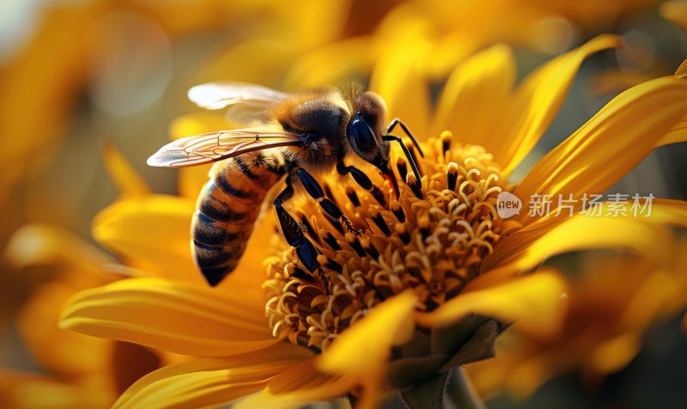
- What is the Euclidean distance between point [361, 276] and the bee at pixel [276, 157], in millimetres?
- About 7 mm, straight-line.
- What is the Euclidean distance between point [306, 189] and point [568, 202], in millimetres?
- About 13 mm, straight-line.
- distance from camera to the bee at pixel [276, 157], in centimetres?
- It's roughly 6.0 cm from the lens.
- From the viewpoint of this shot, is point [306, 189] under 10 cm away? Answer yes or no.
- Yes
